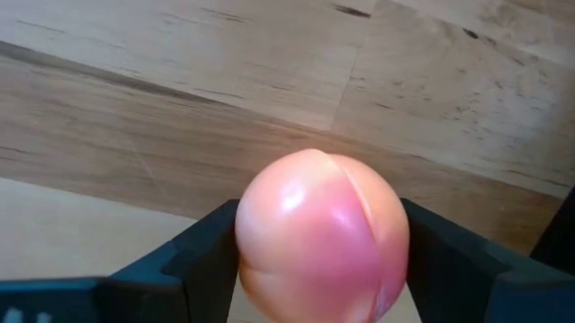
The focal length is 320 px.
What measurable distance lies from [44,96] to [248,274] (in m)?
0.083

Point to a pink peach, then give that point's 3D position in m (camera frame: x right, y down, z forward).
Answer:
(321, 242), at (0.008, 0.020, 0.079)

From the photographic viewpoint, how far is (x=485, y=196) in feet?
0.407

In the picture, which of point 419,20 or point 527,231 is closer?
point 419,20

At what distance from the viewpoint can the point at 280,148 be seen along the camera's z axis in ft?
0.363

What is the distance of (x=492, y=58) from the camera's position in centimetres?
10.5

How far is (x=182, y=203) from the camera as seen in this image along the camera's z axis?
0.379 feet

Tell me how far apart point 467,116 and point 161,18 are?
0.344ft

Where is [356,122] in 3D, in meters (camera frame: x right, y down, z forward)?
(0.023, -0.013, 0.109)

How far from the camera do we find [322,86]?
104 millimetres

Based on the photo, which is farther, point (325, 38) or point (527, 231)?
point (527, 231)

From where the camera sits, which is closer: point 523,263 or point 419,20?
point 523,263

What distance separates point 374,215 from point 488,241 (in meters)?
0.026

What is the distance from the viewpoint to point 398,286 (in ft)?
0.273

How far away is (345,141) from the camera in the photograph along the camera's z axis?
111 mm

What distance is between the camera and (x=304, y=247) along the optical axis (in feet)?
0.259

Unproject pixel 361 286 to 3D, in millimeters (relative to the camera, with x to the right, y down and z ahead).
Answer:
(18, 31, 79)
